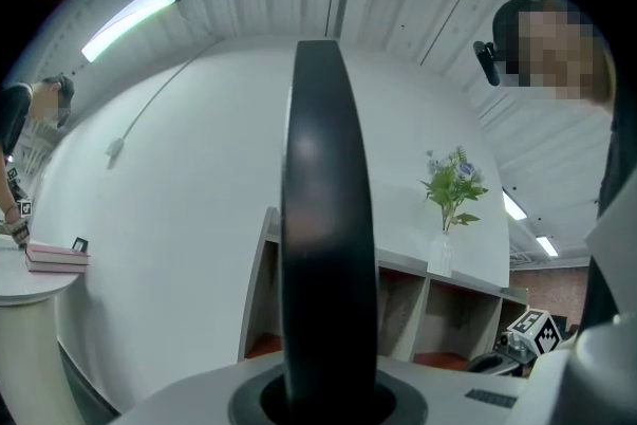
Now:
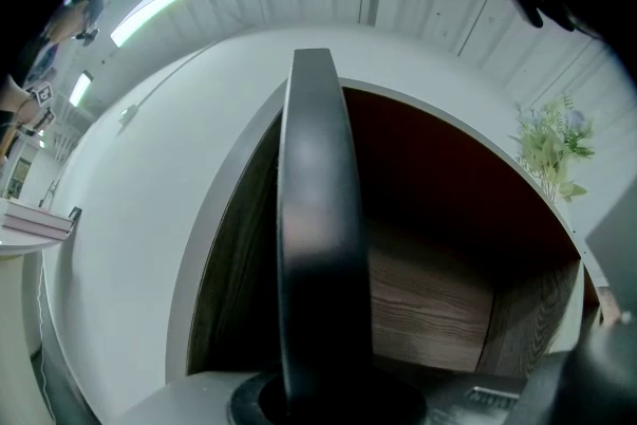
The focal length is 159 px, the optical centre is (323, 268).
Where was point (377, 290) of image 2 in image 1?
hidden
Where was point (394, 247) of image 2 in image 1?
hidden
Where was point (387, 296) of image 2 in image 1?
hidden
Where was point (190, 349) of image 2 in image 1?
[250, 318]
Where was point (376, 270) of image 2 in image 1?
hidden
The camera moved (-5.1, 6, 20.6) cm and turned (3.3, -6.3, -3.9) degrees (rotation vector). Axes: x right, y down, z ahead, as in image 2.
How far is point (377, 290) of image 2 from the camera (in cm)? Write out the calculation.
Match in image 1: hidden, so can't triangulate
Depth ≈ 17.4 cm
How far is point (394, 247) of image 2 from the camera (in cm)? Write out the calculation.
Match in image 1: hidden, so can't triangulate
Depth ≈ 17.9 cm
